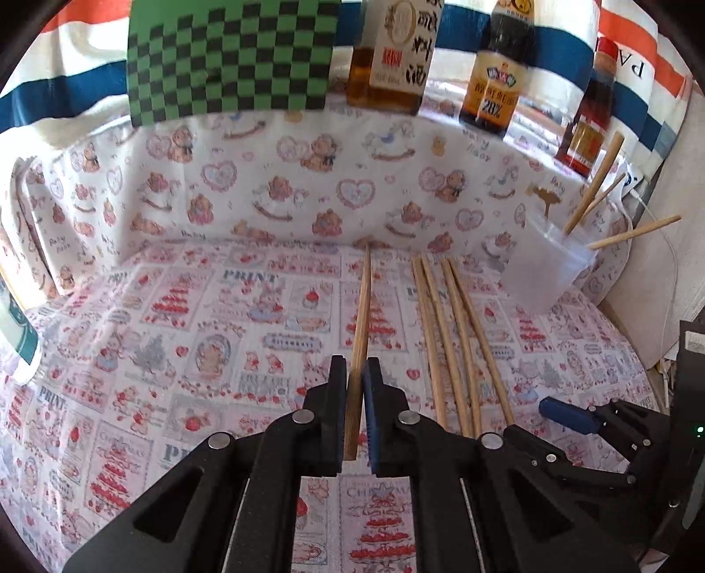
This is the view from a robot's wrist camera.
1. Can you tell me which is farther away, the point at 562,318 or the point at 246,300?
The point at 562,318.
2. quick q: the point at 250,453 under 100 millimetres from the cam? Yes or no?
Yes.
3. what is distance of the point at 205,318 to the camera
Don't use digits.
One hundred ninety-seven millimetres.
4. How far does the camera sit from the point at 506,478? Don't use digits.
Forty-eight millimetres.
